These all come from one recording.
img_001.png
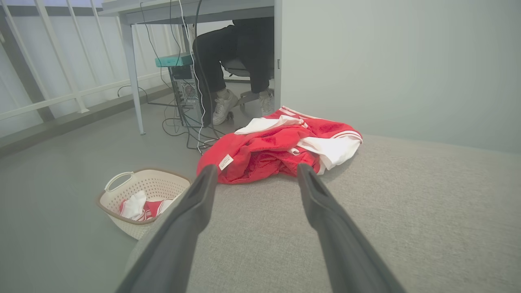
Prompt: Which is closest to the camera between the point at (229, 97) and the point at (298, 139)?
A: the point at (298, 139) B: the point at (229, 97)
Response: A: the point at (298, 139)

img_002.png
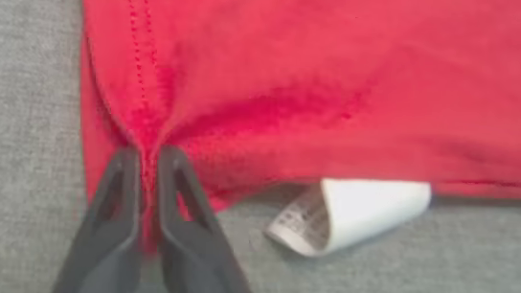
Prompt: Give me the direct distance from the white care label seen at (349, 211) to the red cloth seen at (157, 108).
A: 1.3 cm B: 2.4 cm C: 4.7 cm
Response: C: 4.7 cm

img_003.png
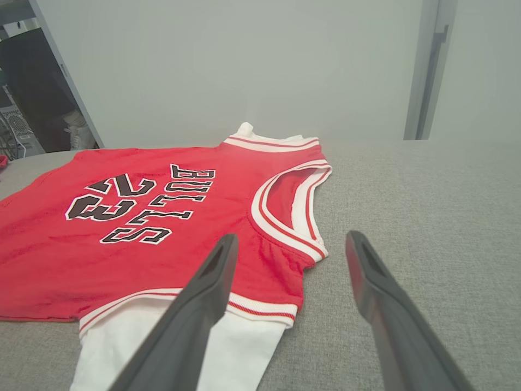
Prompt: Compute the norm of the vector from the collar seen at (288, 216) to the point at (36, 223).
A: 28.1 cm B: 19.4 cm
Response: A: 28.1 cm

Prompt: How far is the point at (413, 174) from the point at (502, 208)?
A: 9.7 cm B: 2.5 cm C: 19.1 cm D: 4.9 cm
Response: A: 9.7 cm

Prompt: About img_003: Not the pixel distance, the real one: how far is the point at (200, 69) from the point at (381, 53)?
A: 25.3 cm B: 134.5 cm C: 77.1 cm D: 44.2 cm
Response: D: 44.2 cm

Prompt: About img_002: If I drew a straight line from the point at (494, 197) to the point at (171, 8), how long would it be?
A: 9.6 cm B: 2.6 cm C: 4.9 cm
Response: A: 9.6 cm

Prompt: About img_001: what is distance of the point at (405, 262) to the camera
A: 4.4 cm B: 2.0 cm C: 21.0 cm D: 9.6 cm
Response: C: 21.0 cm

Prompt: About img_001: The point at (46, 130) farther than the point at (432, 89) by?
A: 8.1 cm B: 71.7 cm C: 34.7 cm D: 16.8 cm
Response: B: 71.7 cm

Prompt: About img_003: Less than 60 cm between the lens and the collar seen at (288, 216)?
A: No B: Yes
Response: B: Yes

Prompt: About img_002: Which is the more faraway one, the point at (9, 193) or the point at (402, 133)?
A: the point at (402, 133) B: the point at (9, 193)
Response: A: the point at (402, 133)

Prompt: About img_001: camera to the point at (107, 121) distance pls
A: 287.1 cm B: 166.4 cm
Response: B: 166.4 cm

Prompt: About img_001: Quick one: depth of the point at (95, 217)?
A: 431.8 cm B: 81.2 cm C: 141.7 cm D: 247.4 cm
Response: B: 81.2 cm

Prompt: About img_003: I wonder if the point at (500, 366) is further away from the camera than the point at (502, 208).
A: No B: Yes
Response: A: No

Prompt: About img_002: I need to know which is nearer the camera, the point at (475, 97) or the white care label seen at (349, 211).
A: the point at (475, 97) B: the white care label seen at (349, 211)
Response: B: the white care label seen at (349, 211)

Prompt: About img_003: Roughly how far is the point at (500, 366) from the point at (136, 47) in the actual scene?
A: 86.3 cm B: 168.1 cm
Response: A: 86.3 cm

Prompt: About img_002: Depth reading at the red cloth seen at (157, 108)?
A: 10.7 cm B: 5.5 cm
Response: A: 10.7 cm

